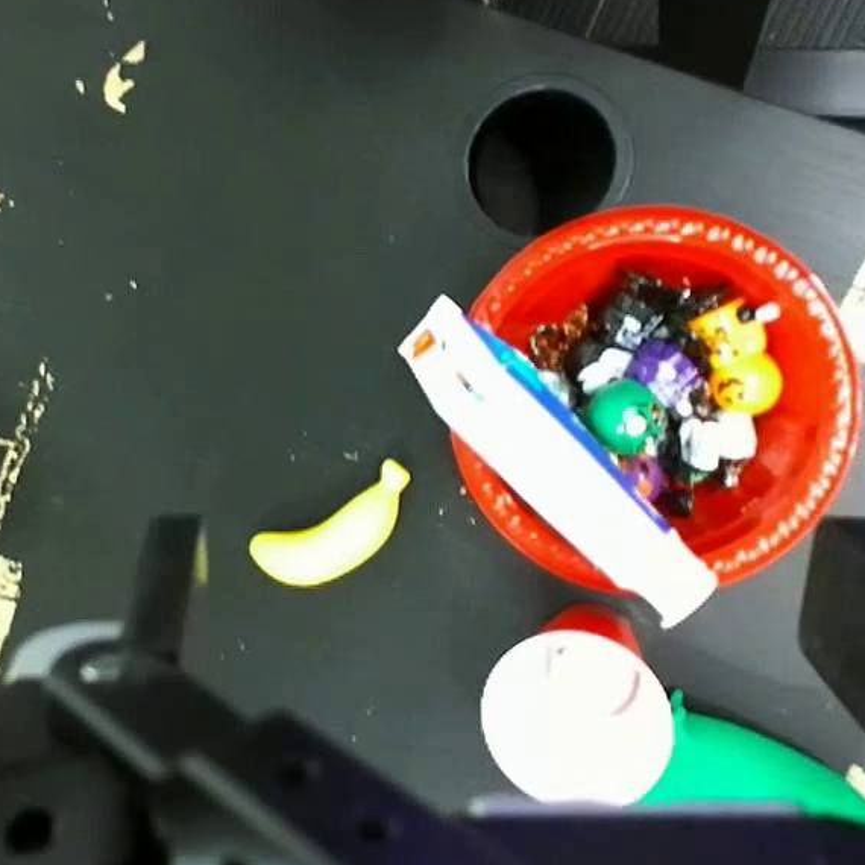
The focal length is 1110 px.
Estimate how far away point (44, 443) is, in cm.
65.1
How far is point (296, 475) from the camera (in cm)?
60.6
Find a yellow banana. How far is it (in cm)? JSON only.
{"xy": [330, 534], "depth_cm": 57.6}
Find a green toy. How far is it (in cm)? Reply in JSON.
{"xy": [751, 762], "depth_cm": 50.3}
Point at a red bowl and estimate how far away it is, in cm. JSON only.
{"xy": [806, 468], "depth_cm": 48.4}
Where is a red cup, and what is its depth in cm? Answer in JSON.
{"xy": [574, 717], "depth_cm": 47.3}
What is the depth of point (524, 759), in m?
0.49
